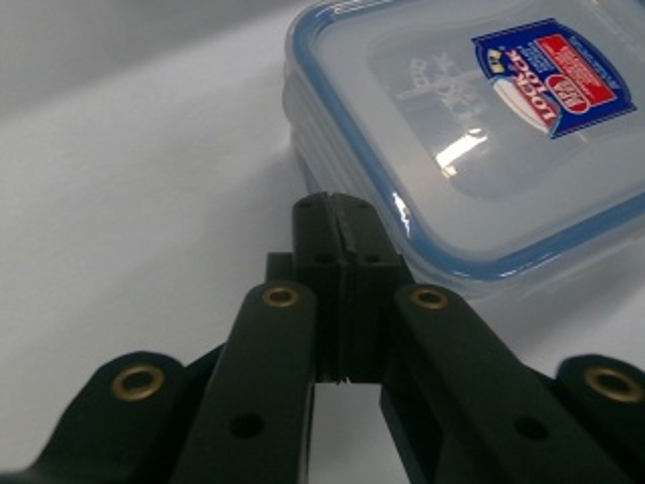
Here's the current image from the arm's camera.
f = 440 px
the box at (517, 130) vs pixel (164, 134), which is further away Pixel (164, 134).
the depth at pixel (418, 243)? 10.5 centimetres.
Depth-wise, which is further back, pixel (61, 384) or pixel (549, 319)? Pixel (549, 319).
